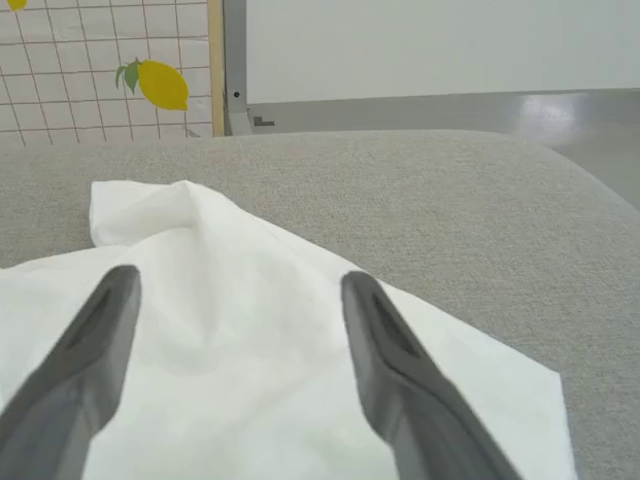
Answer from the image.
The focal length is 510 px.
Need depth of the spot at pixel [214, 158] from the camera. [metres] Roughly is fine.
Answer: approximately 0.36 m
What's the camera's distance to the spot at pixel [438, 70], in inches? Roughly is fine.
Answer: approximately 43 in
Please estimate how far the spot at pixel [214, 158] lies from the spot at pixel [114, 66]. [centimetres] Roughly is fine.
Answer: approximately 52 cm
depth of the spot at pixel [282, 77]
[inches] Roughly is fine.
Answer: approximately 41 in
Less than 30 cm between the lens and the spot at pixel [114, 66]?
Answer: no
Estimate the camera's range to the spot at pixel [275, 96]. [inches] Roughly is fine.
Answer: approximately 41 in
